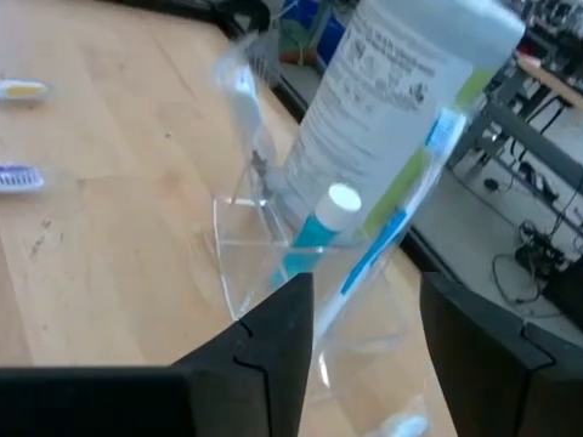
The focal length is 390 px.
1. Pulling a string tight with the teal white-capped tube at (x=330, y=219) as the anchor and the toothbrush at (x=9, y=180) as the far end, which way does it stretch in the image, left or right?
left
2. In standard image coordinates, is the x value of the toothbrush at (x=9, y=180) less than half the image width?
yes
